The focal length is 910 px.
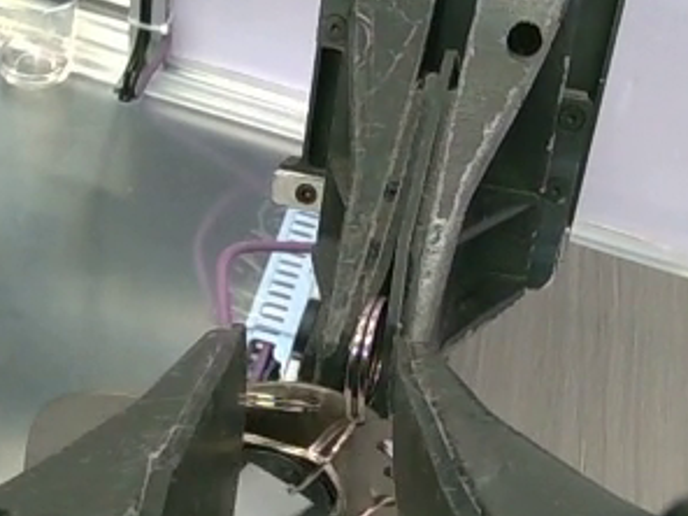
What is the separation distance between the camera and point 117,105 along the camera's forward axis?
0.79 m

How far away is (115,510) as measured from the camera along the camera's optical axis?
3.02 inches

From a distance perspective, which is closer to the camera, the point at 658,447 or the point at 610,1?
the point at 610,1

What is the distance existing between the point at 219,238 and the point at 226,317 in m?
0.08

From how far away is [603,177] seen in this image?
0.82 meters

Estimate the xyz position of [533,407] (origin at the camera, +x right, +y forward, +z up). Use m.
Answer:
(0.139, 0.673, -0.110)

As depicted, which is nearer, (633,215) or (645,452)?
(645,452)

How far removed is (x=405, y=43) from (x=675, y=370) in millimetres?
601

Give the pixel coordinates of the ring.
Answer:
(368, 354)

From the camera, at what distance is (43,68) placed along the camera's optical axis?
77.4 cm

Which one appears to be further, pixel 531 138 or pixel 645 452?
pixel 645 452

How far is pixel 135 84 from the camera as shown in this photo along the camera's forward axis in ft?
2.59

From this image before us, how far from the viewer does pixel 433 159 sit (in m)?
0.18

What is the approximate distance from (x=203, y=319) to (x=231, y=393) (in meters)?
0.55

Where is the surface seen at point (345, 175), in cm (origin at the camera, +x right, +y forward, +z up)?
(0.0, 21.6, 2.0)

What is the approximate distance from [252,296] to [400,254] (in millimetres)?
519

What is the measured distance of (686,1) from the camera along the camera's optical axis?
2.244 ft

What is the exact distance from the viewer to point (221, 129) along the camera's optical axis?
790 millimetres
